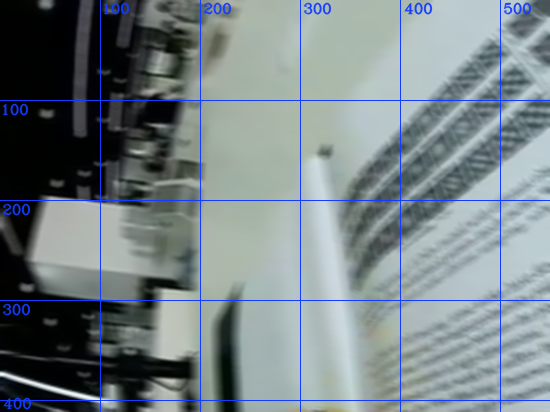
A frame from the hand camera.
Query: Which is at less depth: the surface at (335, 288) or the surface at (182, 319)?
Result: The surface at (335, 288) is in front.
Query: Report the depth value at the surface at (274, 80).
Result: Estimated at 0.33 meters.
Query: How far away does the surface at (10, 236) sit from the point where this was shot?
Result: 3.50 meters or so.
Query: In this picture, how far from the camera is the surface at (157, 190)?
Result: About 3.15 meters from the camera.
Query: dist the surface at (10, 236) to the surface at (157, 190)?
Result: Straight line: 2.12 meters.
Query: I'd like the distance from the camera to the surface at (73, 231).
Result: It's about 4.09 meters away.
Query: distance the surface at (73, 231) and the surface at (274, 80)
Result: About 4.52 meters apart.
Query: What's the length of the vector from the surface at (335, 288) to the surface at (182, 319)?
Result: Just about 1.93 meters.
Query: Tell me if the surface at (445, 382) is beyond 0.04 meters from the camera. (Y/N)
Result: Y
